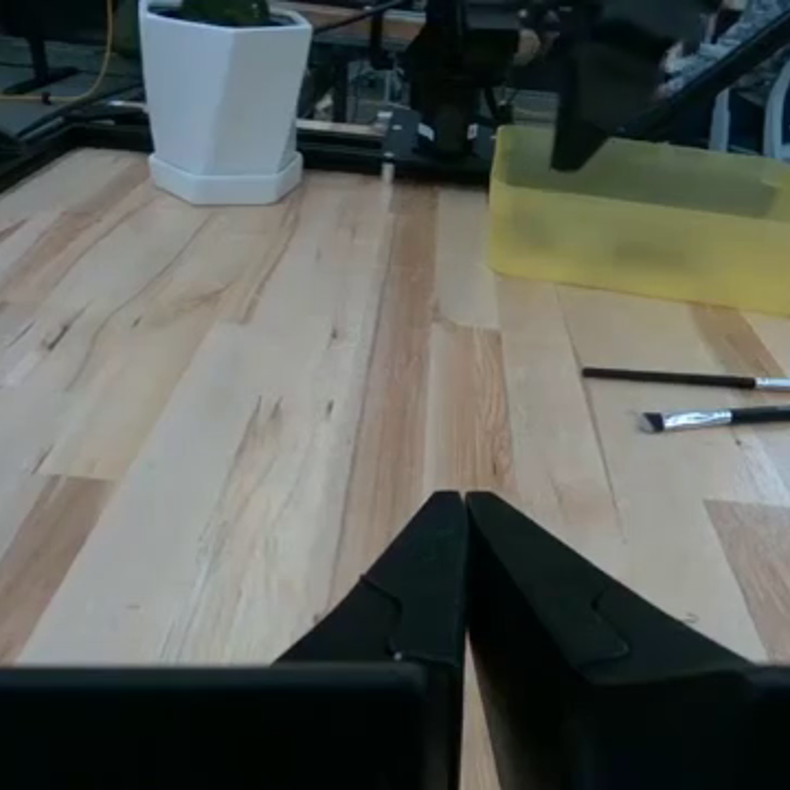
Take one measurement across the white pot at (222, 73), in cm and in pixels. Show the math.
Real span: about 11.7 cm
Edge pixels: (148, 100), (295, 110)
Span in pixels = sqrt((295 - 148)^2 + (110 - 100)^2) = 147 px
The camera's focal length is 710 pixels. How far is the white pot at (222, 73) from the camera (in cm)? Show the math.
Depth = focal length * real span / span in pixels = 710 * 11.7 / 147 = 56.5 cm
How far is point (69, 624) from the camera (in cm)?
24.9
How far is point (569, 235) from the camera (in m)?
0.497
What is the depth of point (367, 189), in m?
0.658
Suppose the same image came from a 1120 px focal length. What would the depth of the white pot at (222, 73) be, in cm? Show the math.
Depth = focal length * real span / span in pixels = 1120 * 11.7 / 147 = 89.1 cm
